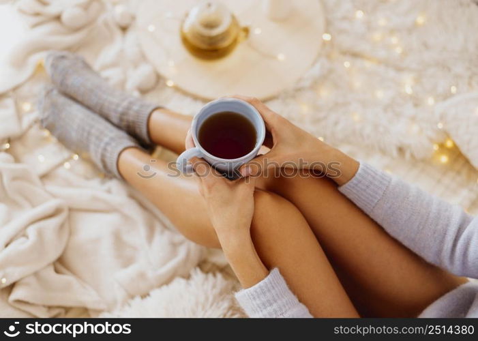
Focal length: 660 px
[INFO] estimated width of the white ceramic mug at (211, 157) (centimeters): 8.5
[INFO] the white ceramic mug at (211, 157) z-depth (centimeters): 78.3
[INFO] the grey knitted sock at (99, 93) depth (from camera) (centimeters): 114.7
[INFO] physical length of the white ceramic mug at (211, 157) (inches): 4.7
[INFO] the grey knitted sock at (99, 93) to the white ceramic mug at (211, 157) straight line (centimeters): 43.6
